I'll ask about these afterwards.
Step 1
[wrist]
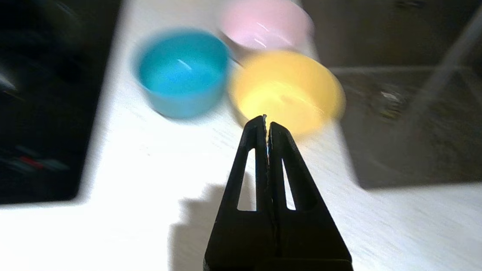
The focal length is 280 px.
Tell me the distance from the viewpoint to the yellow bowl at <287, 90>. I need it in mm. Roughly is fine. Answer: ~372 millimeters
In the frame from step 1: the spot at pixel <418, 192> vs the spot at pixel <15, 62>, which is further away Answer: the spot at pixel <15, 62>
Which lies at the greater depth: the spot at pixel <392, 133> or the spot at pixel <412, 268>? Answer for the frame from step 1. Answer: the spot at pixel <392, 133>
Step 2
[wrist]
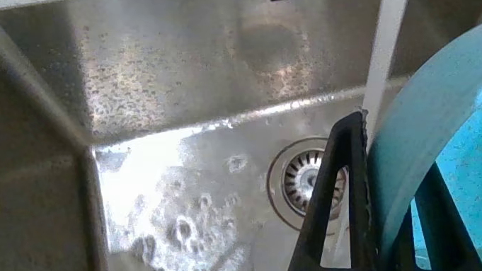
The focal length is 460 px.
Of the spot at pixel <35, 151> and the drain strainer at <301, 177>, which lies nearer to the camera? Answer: the spot at pixel <35, 151>
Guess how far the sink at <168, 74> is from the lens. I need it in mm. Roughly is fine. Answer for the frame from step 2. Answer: ~455 millimeters
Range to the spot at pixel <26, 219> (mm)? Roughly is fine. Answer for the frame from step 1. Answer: ~273 millimeters
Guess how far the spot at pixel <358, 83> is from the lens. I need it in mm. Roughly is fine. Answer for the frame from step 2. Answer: ~535 millimeters
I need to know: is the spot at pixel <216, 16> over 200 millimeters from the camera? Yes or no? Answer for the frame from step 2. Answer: yes
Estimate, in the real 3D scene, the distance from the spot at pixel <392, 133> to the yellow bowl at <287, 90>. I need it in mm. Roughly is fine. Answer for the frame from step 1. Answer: ~139 millimeters
